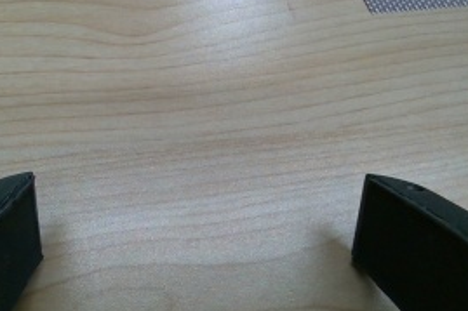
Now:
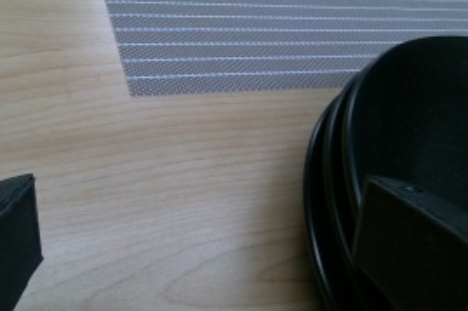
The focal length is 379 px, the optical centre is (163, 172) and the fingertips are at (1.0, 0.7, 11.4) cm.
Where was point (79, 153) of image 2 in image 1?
[322, 81]
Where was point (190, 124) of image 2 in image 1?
[458, 44]
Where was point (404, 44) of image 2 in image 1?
out of view
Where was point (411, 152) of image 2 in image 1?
out of view
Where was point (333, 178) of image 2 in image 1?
out of view
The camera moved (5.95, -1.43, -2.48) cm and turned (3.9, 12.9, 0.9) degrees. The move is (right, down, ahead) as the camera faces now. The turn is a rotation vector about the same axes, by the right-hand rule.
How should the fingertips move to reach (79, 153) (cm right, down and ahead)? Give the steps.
Same point in image 1: (322, 81)
Lens distortion: small
Corrected for the turn = (322, 81) rotated by (-3.9, -12.9, -0.9) degrees = (226, 111)
Shift in x = 226 − 79 = 147 px
Pixels from centre = 226 − 163 = 63 px
Depth = (focal length × move right − pixels from centre × move ahead) / shift = (379 × 5.95 − 63 × (-2.48)) / 147 = (2255.05 − (-156.24)) / 147 = 2411.29 / 147 = 16.4 cm
Right of the camera = (x − centre x) × depth / focal length = (79 − 163) × 16.4 / 379 = -3.6 cm
Down from the camera = (y − centre y) × depth / focal length = (153 − 172) × 16.4 / 379 = -0.8 cm
Offset = (right, down, depth) − fingertips = (-3.6, -0.8, 16.4) − (1.0, 0.7, 11.4) = (-4.6, -1.5, 5.0) cm
Between the fingers? no
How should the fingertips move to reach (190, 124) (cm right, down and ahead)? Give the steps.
Same point in image 1: (458, 44)
Lens distortion: small
Corrected for the turn = (458, 44) rotated by (-3.9, -12.9, -0.9) degrees = (334, 83)
Shift in x = 334 − 190 = 144 px
Pixels from centre = 334 − 163 = 171 px
Depth = (focal length × move right − pixels from centre × move ahead) / shift = (379 × 5.95 − 171 × (-2.48)) / 144 = (2255.05 − (-424.08)) / 144 = 2679.13 / 144 = 18.6 cm
Right of the camera = (x − centre x) × depth / focal length = (190 − 163) × 18.6 / 379 = 1.3 cm
Down from the camera = (y − centre y) × depth / focal length = (124 − 172) × 18.6 / 379 = -2.4 cm
Offset = (right, down, depth) − fingertips = (1.3, -2.4, 18.6) − (1.0, 0.7, 11.4) = (0.3, -3.1, 7.2) cm
Between the fingers? no
